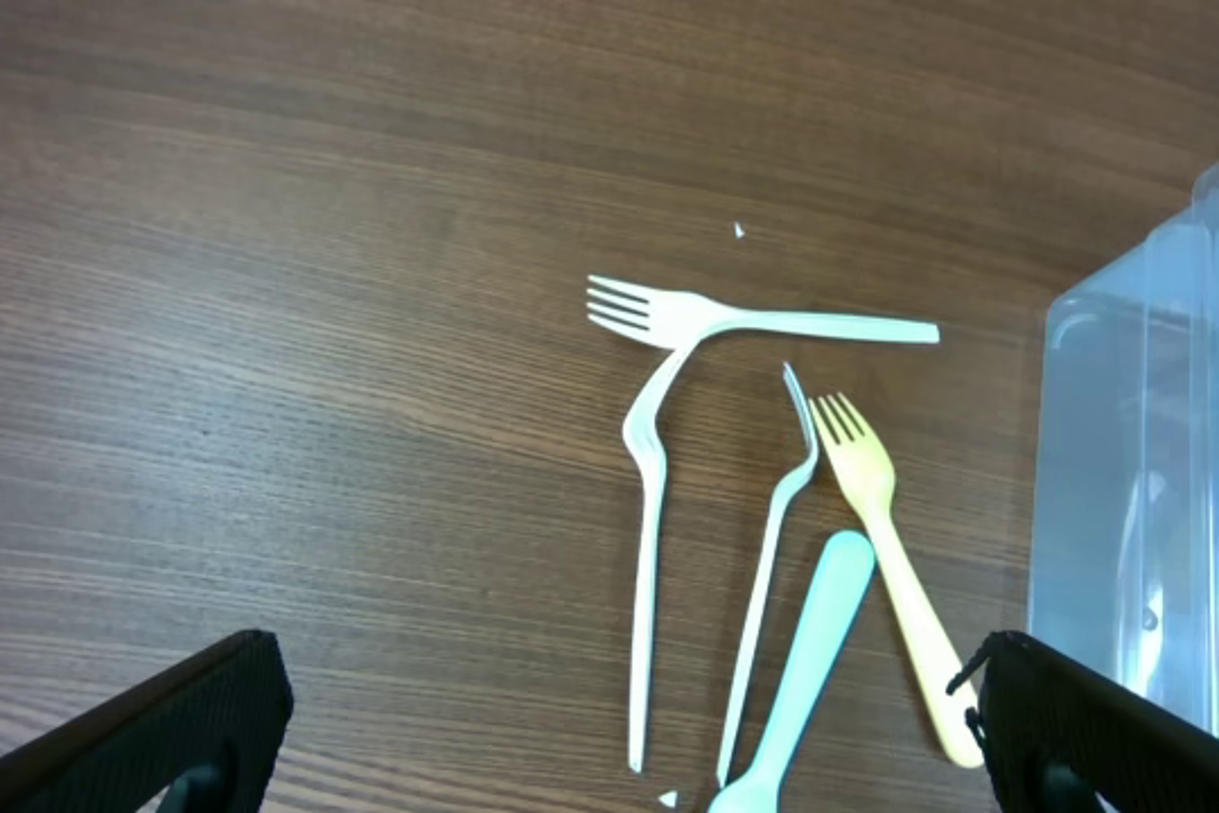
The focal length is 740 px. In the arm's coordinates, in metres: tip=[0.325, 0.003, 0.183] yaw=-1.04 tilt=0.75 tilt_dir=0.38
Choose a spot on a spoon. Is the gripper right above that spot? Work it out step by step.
Spoon: pixel (849, 563)
Going straight down, the gripper lands at: (565, 634)
Error right in the picture ≈ 0.117 m
Error up in the picture ≈ 0.029 m
Picture right, in the arm's axes = (cos(yaw), sin(yaw)) = (cos(-1.04), sin(-1.04)) = (0.506, -0.862)
Picture up, in the arm's axes = (-sin(yaw), cos(yaw)) = (0.862, 0.506)
Move = error right · picture right + error up · picture up = 0.117 · (0.506, -0.862) + 0.029 · (0.862, 0.506) = (0.084, -0.086) m
Target = tip + move = (0.325, 0.003) + (0.084, -0.086) = (0.409, -0.083) m
Length of the move = √(0.084² + (-0.086)²) = 0.120 m
Lined up (within 0.02 m)? 0.120 ≥ 0.02, so no
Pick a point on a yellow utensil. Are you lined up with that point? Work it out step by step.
Yellow utensil: pixel (858, 459)
Going straight down, the gripper lands at: (565, 634)
Error right in the picture ≈ 0.123 m
Error up in the picture ≈ 0.073 m
Picture right, in the arm's axes = (cos(yaw), sin(yaw)) = (cos(-1.04), sin(-1.04)) = (0.506, -0.862)
Picture up, in the arm's axes = (-sin(yaw), cos(yaw)) = (0.862, 0.506)
Move = error right · picture right + error up · picture up = 0.123 · (0.506, -0.862) + 0.073 · (0.862, 0.506) = (0.125, -0.069) m
Target = tip + move = (0.325, 0.003) + (0.125, -0.069) = (0.450, -0.066) m
Length of the move = √(0.125² + (-0.069)²) = 0.143 m
Lined up (within 0.02 m)? 0.143 ≥ 0.02, so no
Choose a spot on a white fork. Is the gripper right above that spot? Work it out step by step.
White fork: pixel (669, 319)
Going straight down, the gripper lands at: (565, 634)
Error right in the picture ≈ 0.041 m
Error up in the picture ≈ 0.133 m
Picture right, in the arm's axes = (cos(yaw), sin(yaw)) = (cos(-1.04), sin(-1.04)) = (0.506, -0.862)
Picture up, in the arm's axes = (-sin(yaw), cos(yaw)) = (0.862, 0.506)
Move = error right · picture right + error up · picture up = 0.041 · (0.506, -0.862) + 0.133 · (0.862, 0.506) = (0.135, 0.032) m
Target = tip + move = (0.325, 0.003) + (0.135, 0.032) = (0.460, 0.035) m
Length of the move = √(0.135² + 0.032²) = 0.139 m
Lined up (within 0.02 m)? 0.139 ≥ 0.02, so no
